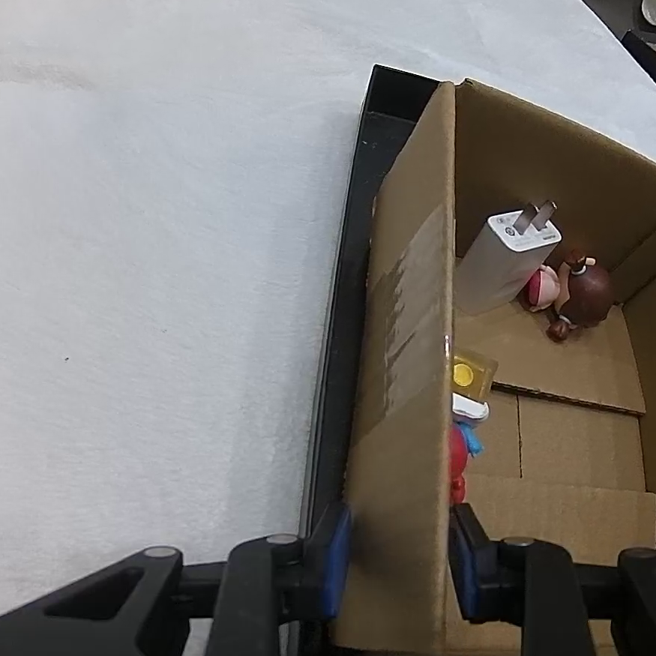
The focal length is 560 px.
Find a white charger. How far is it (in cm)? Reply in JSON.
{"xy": [513, 243], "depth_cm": 23.0}
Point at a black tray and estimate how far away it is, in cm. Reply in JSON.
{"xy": [396, 97], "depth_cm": 31.6}
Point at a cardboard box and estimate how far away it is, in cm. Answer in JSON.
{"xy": [654, 426], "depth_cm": 26.2}
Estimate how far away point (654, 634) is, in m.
0.067
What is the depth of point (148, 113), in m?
0.273
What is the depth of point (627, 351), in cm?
28.9
